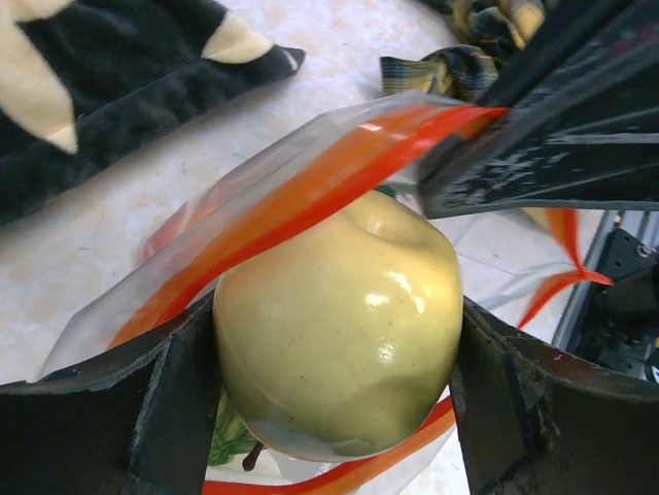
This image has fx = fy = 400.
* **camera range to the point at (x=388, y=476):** 29.5 cm
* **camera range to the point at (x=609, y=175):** 10.3 cm
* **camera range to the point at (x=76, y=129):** 25.8 cm
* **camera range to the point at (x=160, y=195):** 33.7 cm
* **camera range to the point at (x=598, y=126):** 8.9 cm
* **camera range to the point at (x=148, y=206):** 33.1 cm
